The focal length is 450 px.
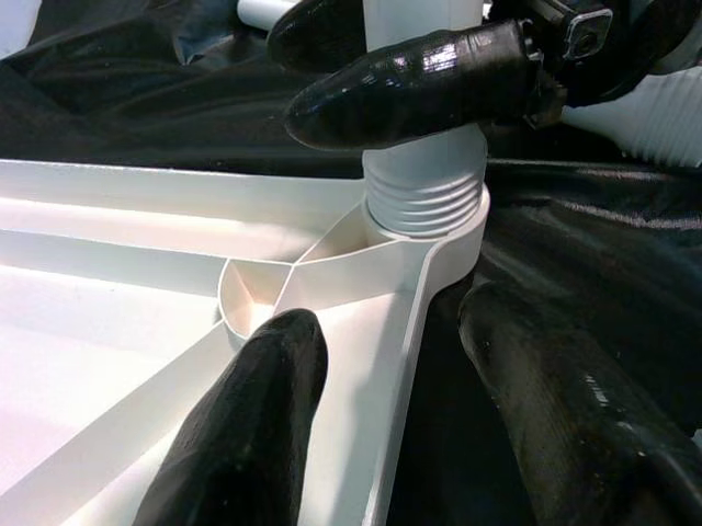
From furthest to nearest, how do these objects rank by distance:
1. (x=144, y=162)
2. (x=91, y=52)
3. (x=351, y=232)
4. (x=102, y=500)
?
1. (x=91, y=52)
2. (x=144, y=162)
3. (x=351, y=232)
4. (x=102, y=500)

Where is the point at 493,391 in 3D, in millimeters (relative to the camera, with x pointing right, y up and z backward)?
(28, -27, -90)

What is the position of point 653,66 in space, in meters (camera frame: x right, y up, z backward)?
(0.094, 0.062, -0.139)

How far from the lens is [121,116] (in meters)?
0.31

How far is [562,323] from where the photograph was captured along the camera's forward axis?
77 mm

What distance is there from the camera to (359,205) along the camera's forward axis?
0.19m

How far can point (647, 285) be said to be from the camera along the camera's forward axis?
0.619 feet

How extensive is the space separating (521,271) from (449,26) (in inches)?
4.51

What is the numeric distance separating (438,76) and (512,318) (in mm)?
70

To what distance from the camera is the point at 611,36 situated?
129 mm

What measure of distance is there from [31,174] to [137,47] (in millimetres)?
167

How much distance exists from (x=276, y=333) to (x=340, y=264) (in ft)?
0.30

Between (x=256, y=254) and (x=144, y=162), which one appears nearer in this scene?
(x=256, y=254)

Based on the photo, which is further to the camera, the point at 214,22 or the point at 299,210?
the point at 214,22

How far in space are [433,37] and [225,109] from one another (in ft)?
0.71

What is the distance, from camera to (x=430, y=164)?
6.06 inches

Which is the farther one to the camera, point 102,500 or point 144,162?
point 144,162

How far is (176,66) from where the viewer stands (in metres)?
0.34

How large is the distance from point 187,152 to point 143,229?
63mm

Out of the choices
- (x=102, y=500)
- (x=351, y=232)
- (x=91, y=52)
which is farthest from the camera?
(x=91, y=52)

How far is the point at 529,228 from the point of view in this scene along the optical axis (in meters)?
0.21

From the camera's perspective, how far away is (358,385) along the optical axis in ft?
0.54

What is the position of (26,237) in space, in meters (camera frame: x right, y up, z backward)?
(-0.157, 0.011, -0.208)
